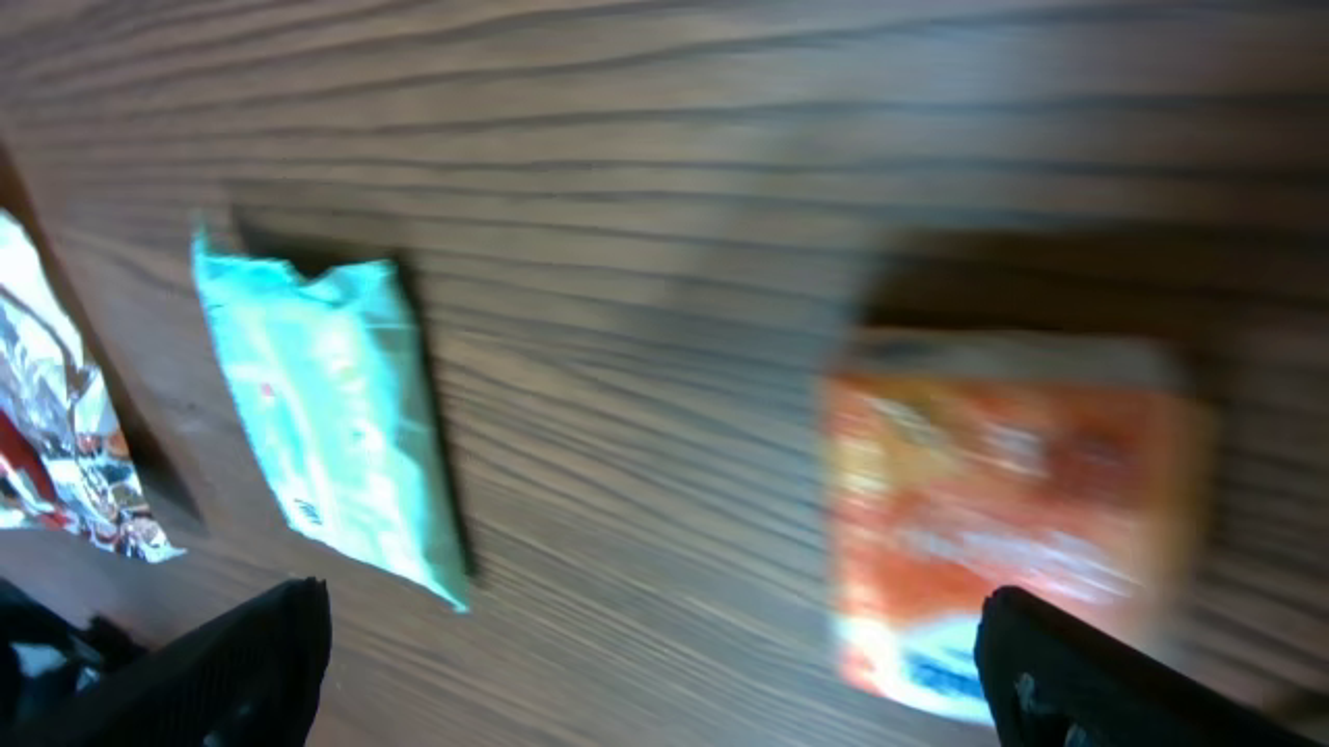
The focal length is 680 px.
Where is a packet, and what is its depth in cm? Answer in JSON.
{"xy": [1018, 436], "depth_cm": 10.3}
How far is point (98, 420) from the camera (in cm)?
30.5
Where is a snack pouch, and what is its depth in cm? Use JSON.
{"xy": [316, 339], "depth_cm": 17.8}
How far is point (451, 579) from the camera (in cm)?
22.6
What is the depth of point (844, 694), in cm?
17.9
